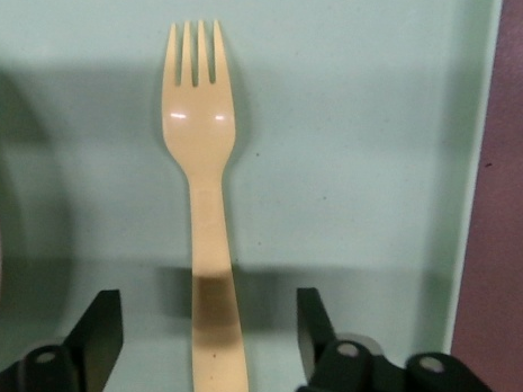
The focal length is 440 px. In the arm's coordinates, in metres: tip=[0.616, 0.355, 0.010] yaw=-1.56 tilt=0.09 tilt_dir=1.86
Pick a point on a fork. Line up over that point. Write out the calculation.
Fork: at (201, 159)
Spot straight below the gripper: (209, 306)
Offset right in the image ≈ 0.000 m
Offset up in the image ≈ 0.057 m
Image right, in the arm's axes = (cos(yaw), sin(yaw)) = (cos(-1.56), sin(-1.56)) = (0.011, -1.000)
Image up, in the arm's axes = (-sin(yaw), cos(yaw)) = (1.000, 0.011)
Move = offset right × image right + offset up × image up = 0.000 × (0.011, -1.000) + 0.057 × (1.000, 0.011) = (0.057, 0.001) m
New position = tip + move = (0.616, 0.355) + (0.057, 0.001) = (0.673, 0.356) m
Distance to move = √(0.057² + 0.001²) = 0.057 m
Lined up before the move (within 0.02 m)? 0.057 ≥ 0.02, so no
